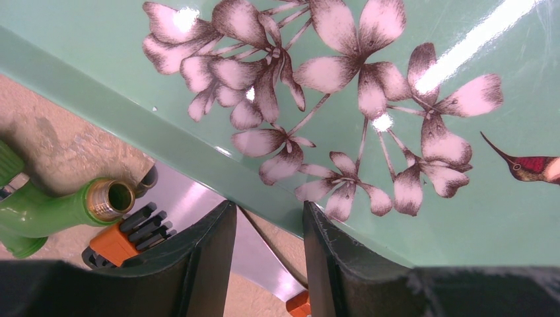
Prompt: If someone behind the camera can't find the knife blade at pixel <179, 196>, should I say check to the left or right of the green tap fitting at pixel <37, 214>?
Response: right

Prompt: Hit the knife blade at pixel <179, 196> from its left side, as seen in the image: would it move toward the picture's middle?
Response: yes

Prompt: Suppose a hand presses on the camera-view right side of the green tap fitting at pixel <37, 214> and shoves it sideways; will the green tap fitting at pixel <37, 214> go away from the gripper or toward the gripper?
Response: away from the gripper

